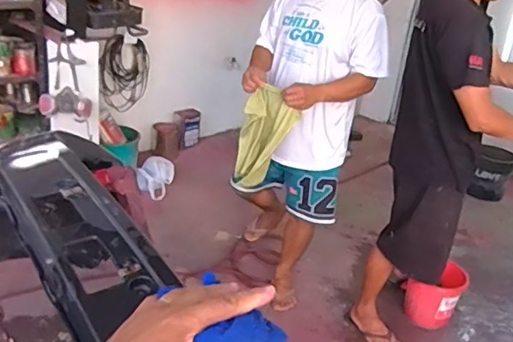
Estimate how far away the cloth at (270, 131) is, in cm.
188.8
